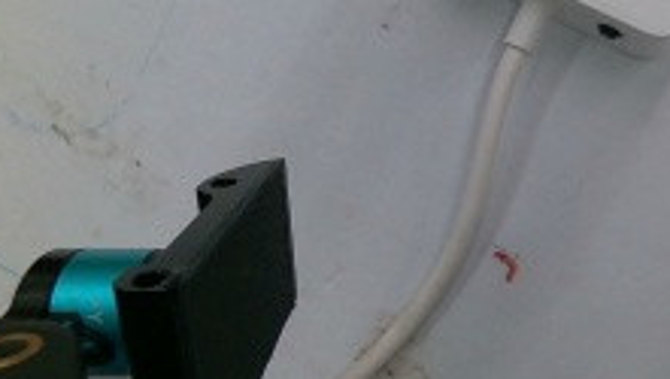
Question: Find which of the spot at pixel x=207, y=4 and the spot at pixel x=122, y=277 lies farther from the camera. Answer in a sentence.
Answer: Comparing the spot at pixel x=122, y=277 and the spot at pixel x=207, y=4, the more distant object is the spot at pixel x=207, y=4.

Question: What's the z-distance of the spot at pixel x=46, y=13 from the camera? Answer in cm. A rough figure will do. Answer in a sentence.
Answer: In this image, the depth of the spot at pixel x=46, y=13 is roughly 27cm.

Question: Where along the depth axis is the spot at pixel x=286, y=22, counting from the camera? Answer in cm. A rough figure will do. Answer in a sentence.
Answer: The distance between the lens and the spot at pixel x=286, y=22 is 24cm.

